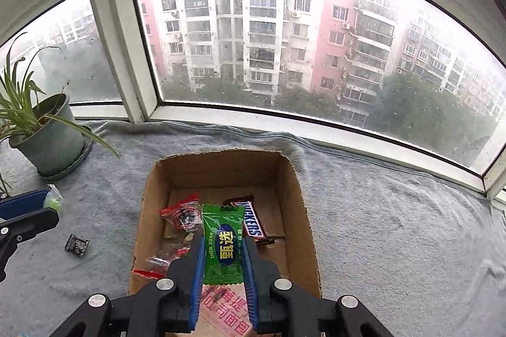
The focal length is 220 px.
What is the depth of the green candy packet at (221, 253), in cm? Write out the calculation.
Physical size ≈ 4.5 cm
Edges: (221, 284), (223, 206)
Size in the image = √((223 − 221)² + (284 − 206)²) = 78 px
Distance = focal length × physical size ÷ size in the image = 220 × 4.5 ÷ 78 = 12.7 cm
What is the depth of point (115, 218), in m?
0.297
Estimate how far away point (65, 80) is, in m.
0.417
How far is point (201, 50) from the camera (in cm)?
31.6
